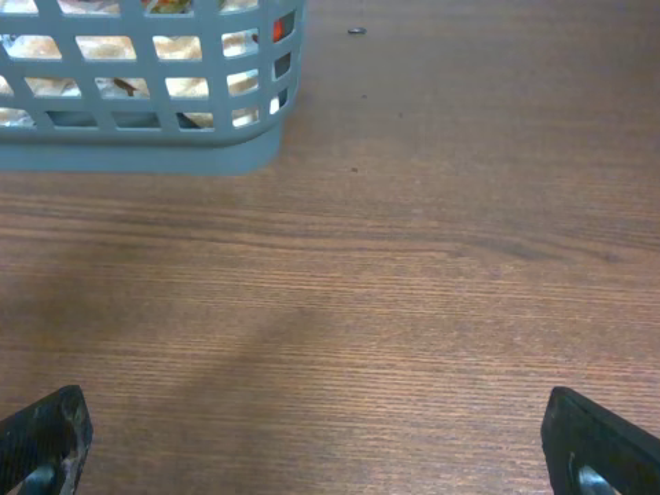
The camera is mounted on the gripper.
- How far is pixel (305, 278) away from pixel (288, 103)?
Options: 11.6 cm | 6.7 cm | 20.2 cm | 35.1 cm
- 11.6 cm
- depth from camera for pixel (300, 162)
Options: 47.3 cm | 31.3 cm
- 31.3 cm
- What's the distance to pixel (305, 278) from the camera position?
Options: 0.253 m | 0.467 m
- 0.253 m
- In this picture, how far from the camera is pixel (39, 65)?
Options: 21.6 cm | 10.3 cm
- 21.6 cm
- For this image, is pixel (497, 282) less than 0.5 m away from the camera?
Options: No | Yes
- Yes
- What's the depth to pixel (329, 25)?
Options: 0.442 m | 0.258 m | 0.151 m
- 0.442 m
